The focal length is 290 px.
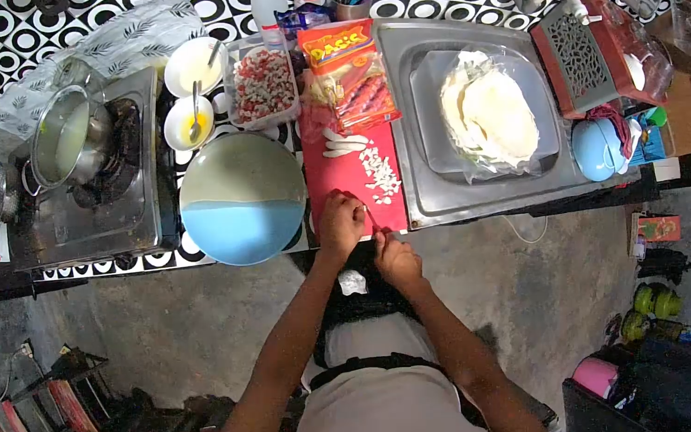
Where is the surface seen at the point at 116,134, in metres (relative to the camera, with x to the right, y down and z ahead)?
(-0.457, -0.163, 0.418)

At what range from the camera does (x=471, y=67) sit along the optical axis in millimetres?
514

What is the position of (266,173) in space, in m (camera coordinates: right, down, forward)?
(-0.148, -0.080, 0.519)

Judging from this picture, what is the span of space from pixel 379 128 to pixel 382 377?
453 mm

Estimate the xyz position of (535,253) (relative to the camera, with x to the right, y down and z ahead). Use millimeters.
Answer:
(1138, 226, 1423)

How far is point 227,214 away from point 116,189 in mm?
241

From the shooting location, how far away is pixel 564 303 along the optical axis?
1.39 metres

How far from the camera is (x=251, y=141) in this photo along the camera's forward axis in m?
0.52

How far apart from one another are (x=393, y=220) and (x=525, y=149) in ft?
1.11

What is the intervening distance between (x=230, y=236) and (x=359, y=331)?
0.987ft

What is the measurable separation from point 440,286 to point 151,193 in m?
1.24

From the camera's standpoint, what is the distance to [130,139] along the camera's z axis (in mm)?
423

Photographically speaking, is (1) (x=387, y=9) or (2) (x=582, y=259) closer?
(1) (x=387, y=9)

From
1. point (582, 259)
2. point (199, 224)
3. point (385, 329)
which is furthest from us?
point (582, 259)

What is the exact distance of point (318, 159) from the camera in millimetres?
562

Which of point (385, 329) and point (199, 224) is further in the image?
point (199, 224)

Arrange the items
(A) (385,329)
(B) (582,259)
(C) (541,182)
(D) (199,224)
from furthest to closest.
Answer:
1. (B) (582,259)
2. (C) (541,182)
3. (D) (199,224)
4. (A) (385,329)

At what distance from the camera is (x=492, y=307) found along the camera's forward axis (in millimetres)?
1364

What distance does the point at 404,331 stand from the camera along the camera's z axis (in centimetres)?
44.4

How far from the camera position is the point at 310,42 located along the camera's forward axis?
47.5cm

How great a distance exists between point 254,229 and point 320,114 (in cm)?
26.0

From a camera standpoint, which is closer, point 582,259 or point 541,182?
point 541,182

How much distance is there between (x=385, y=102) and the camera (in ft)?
1.74
